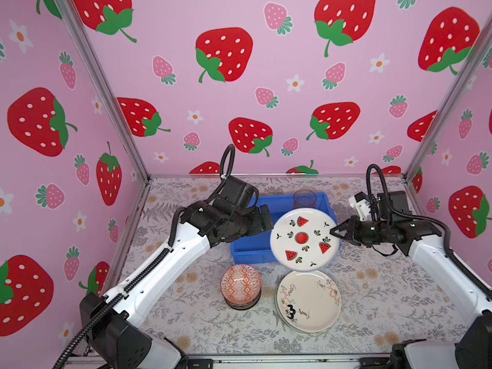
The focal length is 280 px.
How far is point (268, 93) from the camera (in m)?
0.988
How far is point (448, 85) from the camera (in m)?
0.958
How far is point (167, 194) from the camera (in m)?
1.183
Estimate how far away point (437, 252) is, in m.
0.532
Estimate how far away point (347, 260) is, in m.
0.980
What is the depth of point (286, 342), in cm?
81.1
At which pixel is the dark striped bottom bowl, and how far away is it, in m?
(238, 306), 0.792 m
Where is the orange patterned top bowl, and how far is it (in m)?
(241, 284), 0.847 m
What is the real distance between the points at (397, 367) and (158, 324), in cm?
66.5
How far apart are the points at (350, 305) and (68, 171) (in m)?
0.958
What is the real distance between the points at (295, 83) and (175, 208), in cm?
66.2
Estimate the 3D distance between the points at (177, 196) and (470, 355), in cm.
104.1
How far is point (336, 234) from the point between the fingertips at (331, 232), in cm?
2.9
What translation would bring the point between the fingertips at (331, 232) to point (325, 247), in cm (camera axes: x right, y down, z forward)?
-2.2, 4.2, -2.1
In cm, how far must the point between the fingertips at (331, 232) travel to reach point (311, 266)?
12.2
